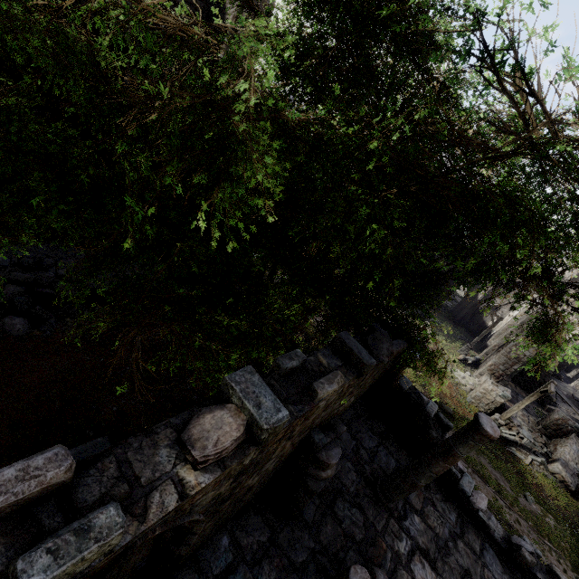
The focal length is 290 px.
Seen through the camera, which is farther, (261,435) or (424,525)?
(424,525)

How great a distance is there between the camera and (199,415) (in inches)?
116

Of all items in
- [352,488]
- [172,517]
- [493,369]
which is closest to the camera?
[172,517]

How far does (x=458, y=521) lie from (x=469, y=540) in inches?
18.8

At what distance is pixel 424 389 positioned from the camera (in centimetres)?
1812

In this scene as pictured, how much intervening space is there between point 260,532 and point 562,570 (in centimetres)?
1439

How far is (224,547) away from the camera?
19.6ft

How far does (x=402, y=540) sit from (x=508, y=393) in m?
15.1

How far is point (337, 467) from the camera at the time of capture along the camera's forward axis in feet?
22.5

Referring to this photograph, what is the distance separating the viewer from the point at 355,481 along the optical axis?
8.60 m

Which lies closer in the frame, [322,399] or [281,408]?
[281,408]

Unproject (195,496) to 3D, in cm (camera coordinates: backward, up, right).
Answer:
(-273, -195, -88)

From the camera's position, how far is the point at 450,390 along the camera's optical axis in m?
19.6

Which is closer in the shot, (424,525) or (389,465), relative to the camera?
(424,525)

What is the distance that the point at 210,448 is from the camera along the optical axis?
2738mm

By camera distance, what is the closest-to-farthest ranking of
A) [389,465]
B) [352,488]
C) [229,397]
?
[229,397] → [352,488] → [389,465]

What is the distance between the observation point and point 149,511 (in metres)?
2.27

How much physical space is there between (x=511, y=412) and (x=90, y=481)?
69.3 ft

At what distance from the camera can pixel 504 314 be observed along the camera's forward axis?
3409 cm

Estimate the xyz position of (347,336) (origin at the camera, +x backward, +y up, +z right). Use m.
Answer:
(-5.38, -0.88, 1.08)

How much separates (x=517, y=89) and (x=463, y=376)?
23.4 m

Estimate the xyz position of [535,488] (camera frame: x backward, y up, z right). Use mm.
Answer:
(-15516, -10643, 13164)

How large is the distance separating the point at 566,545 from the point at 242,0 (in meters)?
23.4
